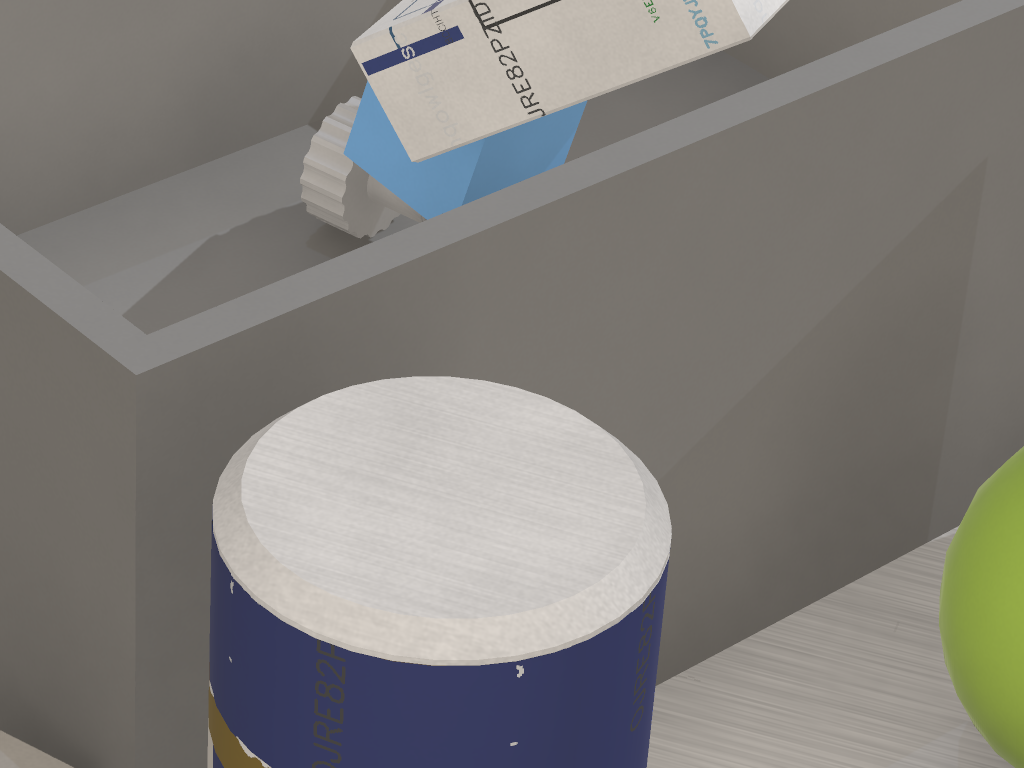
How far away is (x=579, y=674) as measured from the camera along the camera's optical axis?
1.672ft

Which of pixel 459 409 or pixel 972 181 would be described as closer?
pixel 459 409

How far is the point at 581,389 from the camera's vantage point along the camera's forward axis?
0.62 m

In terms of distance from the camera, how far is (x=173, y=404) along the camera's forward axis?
556 millimetres

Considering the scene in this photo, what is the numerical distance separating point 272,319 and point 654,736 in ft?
0.48

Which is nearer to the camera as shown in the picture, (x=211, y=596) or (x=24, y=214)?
(x=211, y=596)

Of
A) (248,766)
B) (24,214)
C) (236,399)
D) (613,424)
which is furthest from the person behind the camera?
(24,214)

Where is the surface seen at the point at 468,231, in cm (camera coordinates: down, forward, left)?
(-2.4, 58.5, 0.7)

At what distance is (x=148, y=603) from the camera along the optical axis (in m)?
0.57

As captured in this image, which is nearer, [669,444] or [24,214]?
[669,444]

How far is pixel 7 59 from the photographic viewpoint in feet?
2.51

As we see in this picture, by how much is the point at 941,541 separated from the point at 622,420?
0.374ft

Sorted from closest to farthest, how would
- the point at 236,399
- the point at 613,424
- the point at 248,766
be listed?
the point at 248,766 → the point at 236,399 → the point at 613,424

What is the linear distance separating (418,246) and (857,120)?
0.10 metres

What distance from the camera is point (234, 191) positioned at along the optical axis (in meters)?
0.81

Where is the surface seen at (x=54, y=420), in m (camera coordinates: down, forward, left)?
(0.006, 0.572, 0.071)

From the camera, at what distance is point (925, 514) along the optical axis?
0.72m

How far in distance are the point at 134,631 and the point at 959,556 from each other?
0.512 feet

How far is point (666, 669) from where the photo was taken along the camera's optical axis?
68.3 centimetres

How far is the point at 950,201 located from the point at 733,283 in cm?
5.6

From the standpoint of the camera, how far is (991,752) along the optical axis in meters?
0.67

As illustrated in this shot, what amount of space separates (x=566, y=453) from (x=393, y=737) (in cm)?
5.3

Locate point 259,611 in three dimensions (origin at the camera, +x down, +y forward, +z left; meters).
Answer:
(0.032, 0.509, 0.035)
